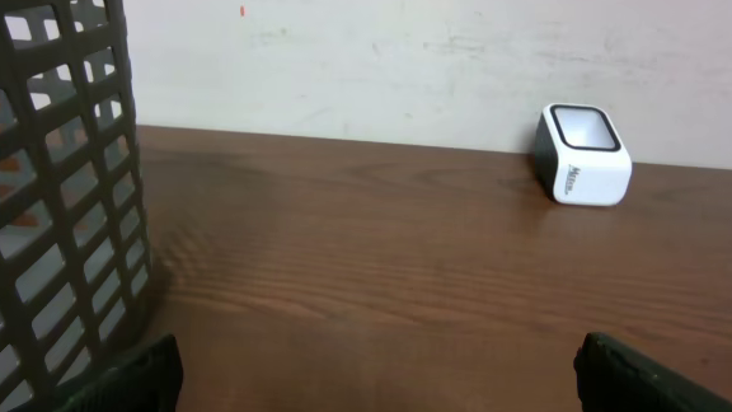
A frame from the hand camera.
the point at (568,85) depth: 22 inches.
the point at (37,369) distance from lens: 7 inches.
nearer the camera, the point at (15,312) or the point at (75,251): The point at (15,312).
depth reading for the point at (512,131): 24 inches.
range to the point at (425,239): 16 inches.
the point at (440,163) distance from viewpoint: 22 inches.
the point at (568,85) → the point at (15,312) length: 25 inches.
